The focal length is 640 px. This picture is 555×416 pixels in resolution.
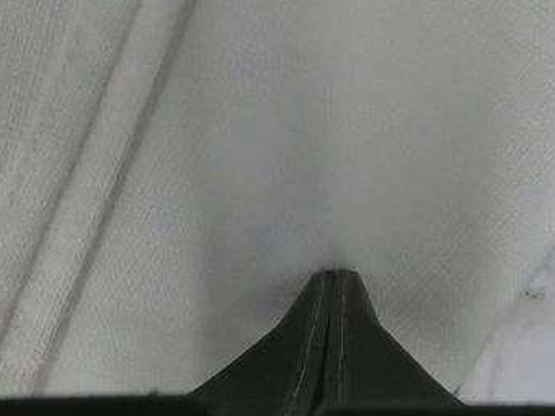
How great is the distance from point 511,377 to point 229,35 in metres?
0.115

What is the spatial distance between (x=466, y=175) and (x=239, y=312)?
0.198 ft

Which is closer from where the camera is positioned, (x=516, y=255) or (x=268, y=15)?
(x=268, y=15)

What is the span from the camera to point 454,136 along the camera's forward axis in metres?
0.136

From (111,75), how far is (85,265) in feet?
0.136

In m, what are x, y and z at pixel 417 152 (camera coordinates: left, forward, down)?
(-0.030, 0.137, -0.012)

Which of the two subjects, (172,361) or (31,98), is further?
(172,361)

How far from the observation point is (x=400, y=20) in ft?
0.414

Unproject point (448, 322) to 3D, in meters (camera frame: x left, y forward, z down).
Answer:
(-0.042, 0.154, 0.028)

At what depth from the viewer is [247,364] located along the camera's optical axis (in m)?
0.090

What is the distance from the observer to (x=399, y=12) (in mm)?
126

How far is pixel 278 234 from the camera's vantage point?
14.3 centimetres

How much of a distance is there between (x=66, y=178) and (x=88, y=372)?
1.86 inches

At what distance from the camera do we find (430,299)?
0.495 ft

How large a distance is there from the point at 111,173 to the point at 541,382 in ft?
0.404

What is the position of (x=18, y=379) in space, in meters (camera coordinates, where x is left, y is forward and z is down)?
(0.058, 0.154, 0.039)

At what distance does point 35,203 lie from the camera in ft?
0.453

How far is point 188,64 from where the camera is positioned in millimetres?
128

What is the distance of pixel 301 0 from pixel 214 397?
7.9cm

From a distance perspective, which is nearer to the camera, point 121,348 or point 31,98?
point 31,98

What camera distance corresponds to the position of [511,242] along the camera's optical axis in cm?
14.7
